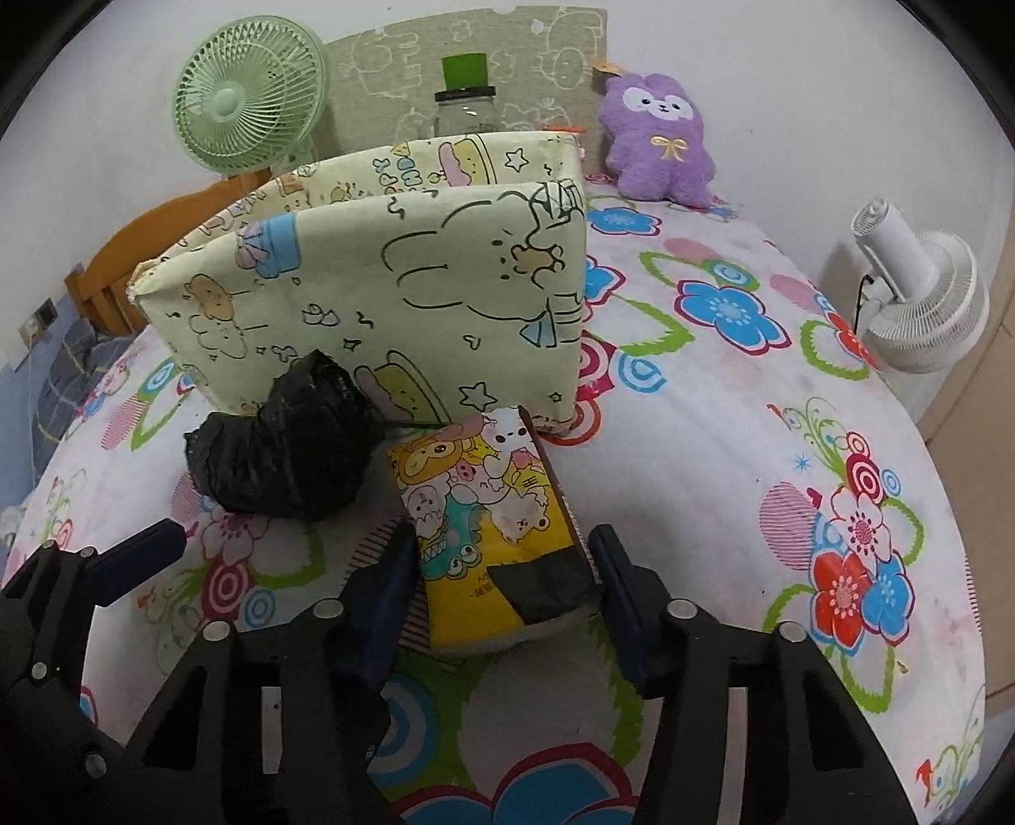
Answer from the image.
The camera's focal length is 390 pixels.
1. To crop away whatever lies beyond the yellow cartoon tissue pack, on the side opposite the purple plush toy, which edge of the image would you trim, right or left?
left
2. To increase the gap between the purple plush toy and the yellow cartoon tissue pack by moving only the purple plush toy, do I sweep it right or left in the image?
right
